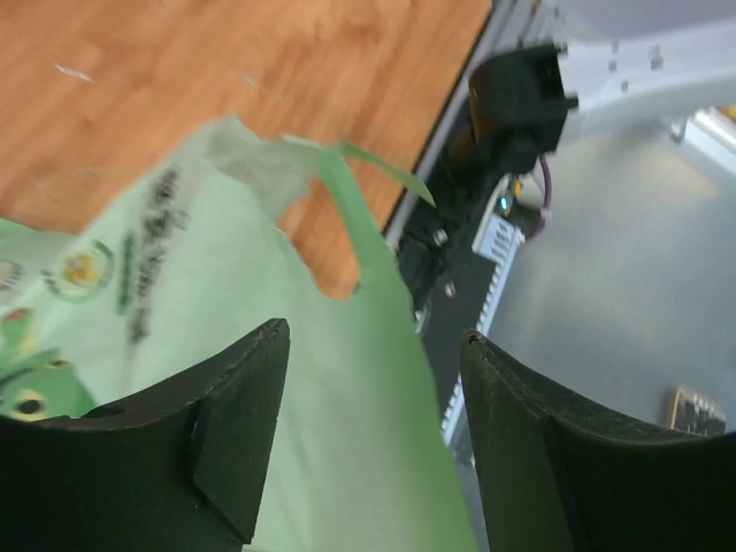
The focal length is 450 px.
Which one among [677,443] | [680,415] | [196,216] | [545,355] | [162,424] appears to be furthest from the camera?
[680,415]

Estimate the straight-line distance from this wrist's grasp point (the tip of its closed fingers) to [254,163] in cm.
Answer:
12.0

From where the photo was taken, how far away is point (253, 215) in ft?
0.59

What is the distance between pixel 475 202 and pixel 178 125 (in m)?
0.29

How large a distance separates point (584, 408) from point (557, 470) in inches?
0.72

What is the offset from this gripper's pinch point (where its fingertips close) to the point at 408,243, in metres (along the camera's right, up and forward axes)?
(0.033, 0.054, 0.283)

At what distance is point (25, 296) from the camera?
0.771 feet

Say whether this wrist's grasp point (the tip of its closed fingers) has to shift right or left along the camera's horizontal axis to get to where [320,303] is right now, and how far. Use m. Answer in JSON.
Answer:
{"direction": "left", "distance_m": 0.022}

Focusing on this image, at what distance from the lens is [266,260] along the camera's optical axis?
187mm

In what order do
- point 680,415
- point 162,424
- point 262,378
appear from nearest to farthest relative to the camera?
1. point 162,424
2. point 262,378
3. point 680,415

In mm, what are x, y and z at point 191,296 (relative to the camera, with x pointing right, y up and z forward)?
(-72, -6, 176)

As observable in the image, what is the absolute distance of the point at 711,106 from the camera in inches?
13.41

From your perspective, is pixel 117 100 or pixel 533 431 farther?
pixel 117 100

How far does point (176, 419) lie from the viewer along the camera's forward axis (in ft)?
0.23

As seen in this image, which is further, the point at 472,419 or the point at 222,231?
the point at 222,231

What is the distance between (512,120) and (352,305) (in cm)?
22.7

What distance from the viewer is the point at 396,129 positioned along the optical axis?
0.46m

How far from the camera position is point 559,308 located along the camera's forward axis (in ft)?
1.56

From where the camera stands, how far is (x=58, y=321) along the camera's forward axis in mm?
237

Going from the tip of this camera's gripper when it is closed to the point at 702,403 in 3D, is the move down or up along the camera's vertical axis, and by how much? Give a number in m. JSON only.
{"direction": "down", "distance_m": 0.121}

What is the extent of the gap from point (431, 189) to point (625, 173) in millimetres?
286

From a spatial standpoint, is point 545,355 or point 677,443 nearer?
point 677,443

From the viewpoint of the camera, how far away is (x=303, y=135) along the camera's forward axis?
427 millimetres

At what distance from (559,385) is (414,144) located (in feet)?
1.33

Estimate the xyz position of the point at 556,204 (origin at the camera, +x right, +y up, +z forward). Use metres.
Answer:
(0.207, 0.087, 0.512)

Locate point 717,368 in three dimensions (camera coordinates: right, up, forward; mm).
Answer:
(406, -105, 526)

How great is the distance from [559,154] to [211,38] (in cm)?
40.0
